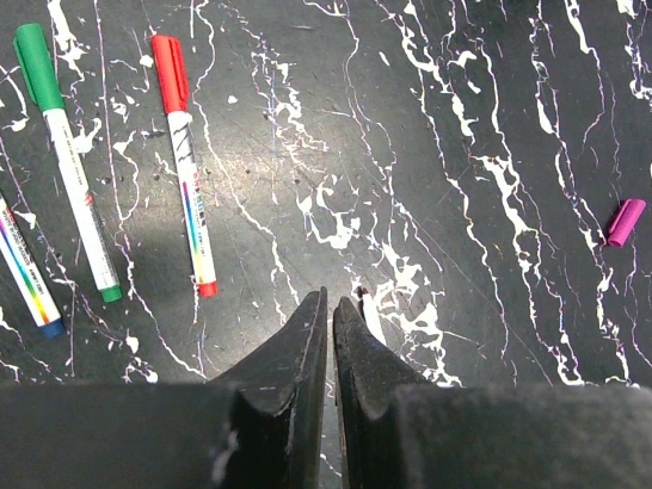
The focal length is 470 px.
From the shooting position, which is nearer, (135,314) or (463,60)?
(135,314)

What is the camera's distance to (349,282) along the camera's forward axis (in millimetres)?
294

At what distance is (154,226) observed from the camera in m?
0.26

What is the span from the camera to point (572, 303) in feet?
1.16

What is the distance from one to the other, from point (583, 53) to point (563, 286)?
17.9 cm

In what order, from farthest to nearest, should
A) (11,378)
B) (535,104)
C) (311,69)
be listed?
(535,104) → (311,69) → (11,378)

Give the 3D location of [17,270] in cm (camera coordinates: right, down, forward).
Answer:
(-15.0, 1.2, 22.8)

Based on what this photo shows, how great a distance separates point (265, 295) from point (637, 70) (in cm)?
34.6

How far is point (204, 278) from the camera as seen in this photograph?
0.841 feet

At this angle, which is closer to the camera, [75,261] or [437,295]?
[75,261]

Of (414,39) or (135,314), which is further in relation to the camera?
(414,39)

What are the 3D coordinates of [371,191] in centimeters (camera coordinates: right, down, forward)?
(2.9, -3.4, 29.8)

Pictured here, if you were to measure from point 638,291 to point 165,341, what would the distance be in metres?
0.36

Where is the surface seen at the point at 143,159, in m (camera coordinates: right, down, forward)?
(-0.098, -0.046, 0.254)

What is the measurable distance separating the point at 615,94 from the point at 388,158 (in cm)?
20.8

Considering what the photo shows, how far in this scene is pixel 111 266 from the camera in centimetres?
24.3

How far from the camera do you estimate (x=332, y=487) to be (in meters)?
0.29

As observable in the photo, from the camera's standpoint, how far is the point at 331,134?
0.29m

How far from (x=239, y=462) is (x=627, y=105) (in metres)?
0.43

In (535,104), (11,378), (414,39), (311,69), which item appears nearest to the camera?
(11,378)

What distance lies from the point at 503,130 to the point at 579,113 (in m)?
0.07

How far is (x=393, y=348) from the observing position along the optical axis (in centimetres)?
30.5

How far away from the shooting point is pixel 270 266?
10.94 inches
